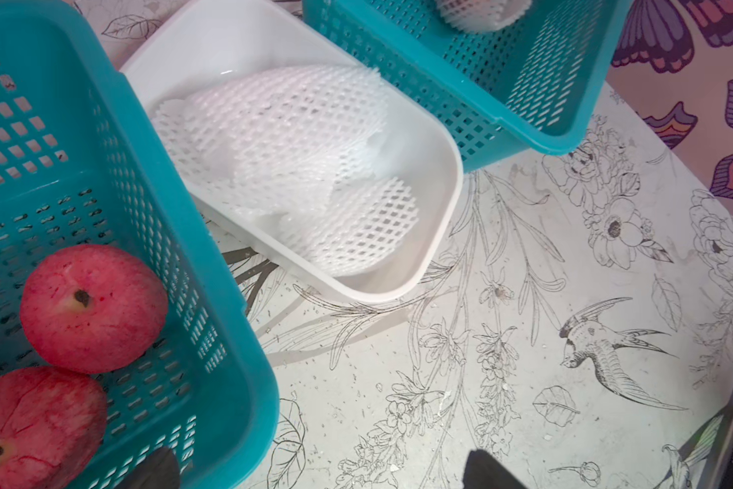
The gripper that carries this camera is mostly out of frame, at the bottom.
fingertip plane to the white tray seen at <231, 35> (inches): 11
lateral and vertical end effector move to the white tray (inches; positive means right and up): [-3, 5]
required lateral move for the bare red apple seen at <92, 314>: left
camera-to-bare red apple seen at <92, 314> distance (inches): 7
